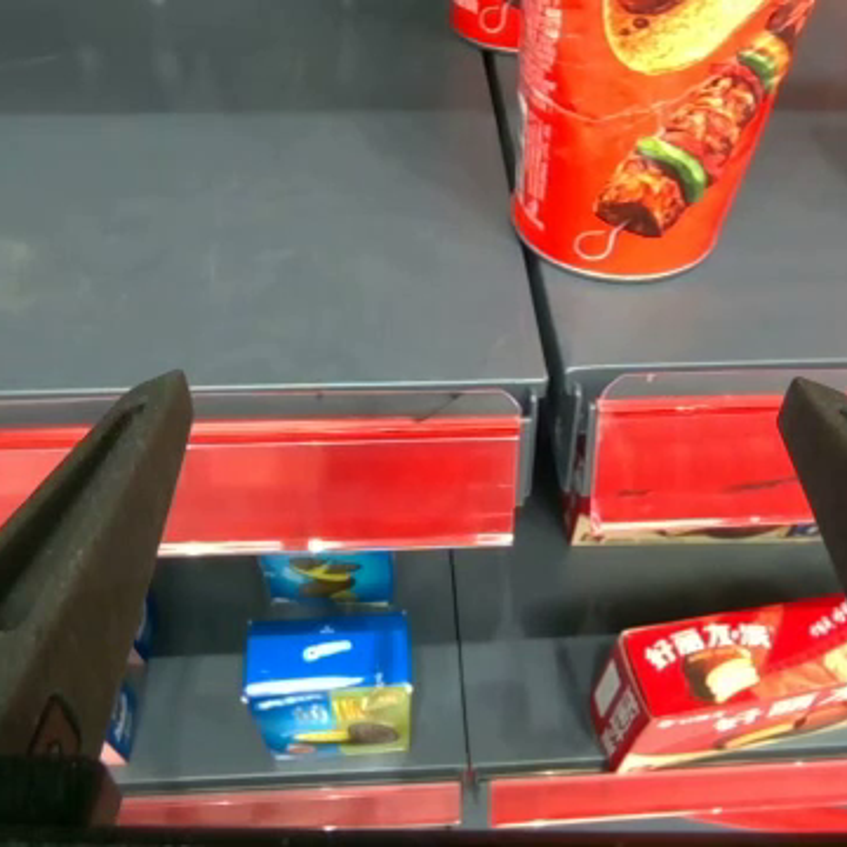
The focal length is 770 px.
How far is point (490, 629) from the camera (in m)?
0.558
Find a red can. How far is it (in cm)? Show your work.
Location: (643, 118)
Edge pixels: (521, 139), (758, 139)
Size in pixels = 758 − 521 = 237 px
Physical size ≈ 6.4 cm
Distance from the camera = focal length × physical size / size in pixels = 770 × 6.4 / 237 = 20.8 cm
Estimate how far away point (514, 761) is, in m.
0.505
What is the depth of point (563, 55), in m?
0.187
